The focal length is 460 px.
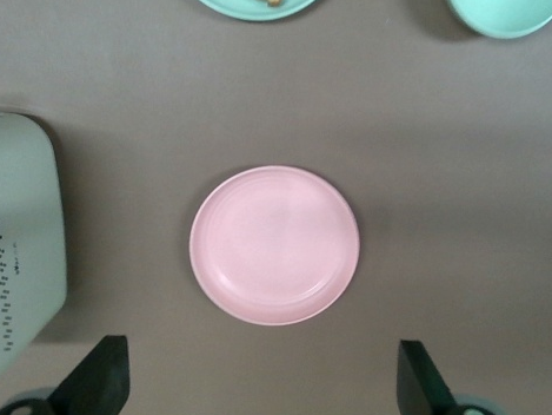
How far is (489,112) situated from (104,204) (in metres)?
0.469

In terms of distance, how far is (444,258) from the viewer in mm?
573

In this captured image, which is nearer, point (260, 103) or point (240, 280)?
point (260, 103)

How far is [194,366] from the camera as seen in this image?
1.996 ft

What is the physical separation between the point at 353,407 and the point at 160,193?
38.6 cm

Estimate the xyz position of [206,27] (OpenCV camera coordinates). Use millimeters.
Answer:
(-76, -198, 498)

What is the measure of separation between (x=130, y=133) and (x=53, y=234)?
13.8 cm

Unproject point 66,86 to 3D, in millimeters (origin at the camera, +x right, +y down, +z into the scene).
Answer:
(-235, -135, 513)

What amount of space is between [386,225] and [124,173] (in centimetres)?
32.1

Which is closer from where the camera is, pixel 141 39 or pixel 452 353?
pixel 141 39

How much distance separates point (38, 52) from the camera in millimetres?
503

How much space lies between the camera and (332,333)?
1.964 feet

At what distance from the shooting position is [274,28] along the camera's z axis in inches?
19.63

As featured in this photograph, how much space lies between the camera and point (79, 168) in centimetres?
53.7

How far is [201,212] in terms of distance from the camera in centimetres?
53.8

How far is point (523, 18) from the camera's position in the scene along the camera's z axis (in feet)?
1.546

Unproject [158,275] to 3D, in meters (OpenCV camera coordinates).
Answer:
(-0.146, 0.084, 0.575)

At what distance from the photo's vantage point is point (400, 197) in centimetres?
55.2

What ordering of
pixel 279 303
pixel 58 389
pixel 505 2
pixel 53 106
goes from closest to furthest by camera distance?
pixel 58 389, pixel 505 2, pixel 53 106, pixel 279 303

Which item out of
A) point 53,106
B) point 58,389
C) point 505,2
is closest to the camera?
point 58,389

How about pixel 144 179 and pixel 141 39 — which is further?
pixel 144 179

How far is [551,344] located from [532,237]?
16.0cm

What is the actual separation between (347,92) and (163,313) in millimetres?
355
